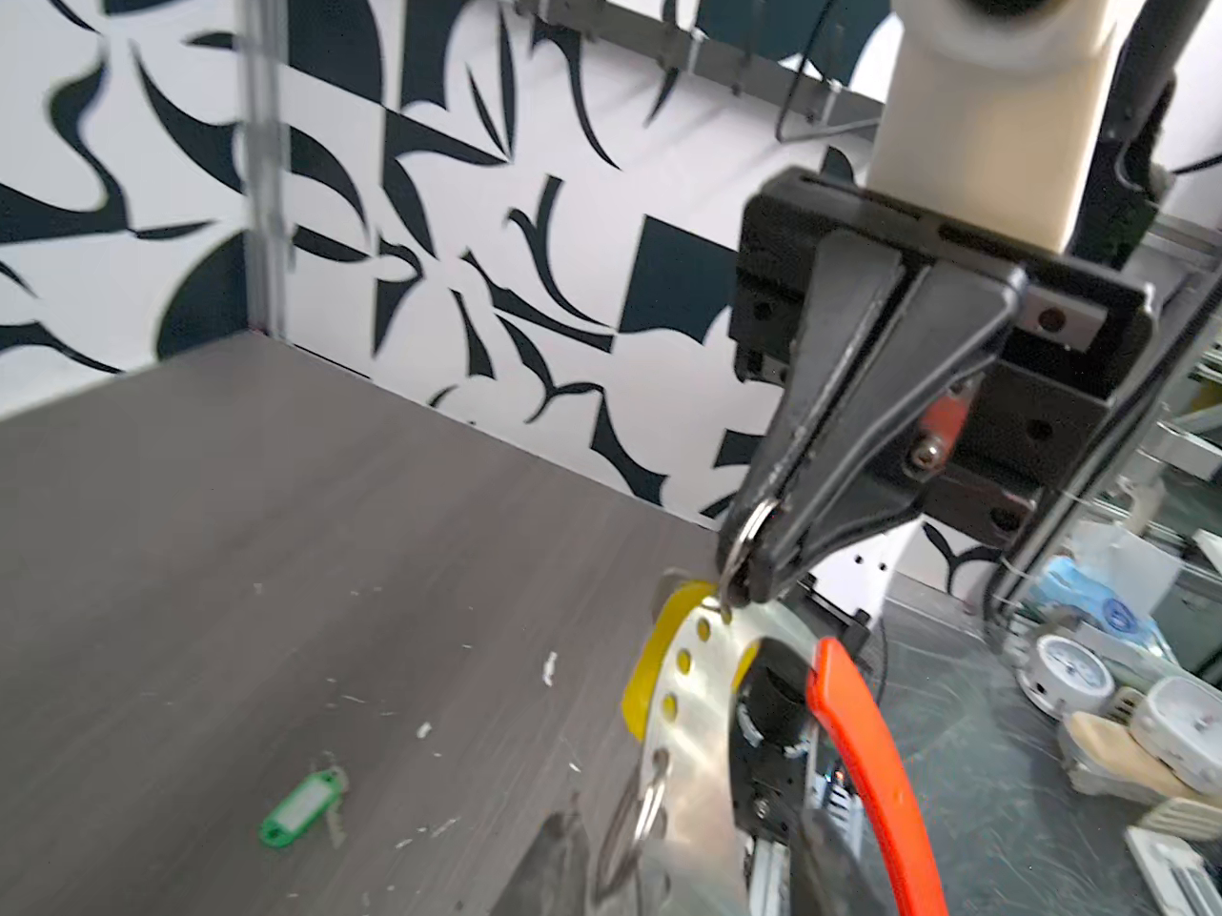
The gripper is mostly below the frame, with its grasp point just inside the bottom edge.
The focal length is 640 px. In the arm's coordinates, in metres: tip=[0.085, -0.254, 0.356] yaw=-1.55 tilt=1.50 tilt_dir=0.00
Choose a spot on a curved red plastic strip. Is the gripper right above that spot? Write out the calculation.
Curved red plastic strip: pixel (841, 699)
Spot straight below the gripper: (677, 855)
Offset right in the picture ≈ 0.042 m
Offset up in the picture ≈ 0.047 m
Picture right, in the arm's axes = (cos(yaw), sin(yaw)) = (cos(-1.55), sin(-1.55)) = (0.021, -1.000)
Picture up, in the arm's axes = (-sin(yaw), cos(yaw)) = (1.000, 0.021)
Move = offset right · picture right + offset up · picture up = 0.042 · (0.021, -1.000) + 0.047 · (1.000, 0.021) = (0.048, -0.041) m
Target = tip + move = (0.085, -0.254) + (0.048, -0.041) = (0.133, -0.295) m
Length of the move = √(0.048² + (-0.041)²) = 0.063 m
Lined up (within 0.02 m)? 0.063 ≥ 0.02, so no
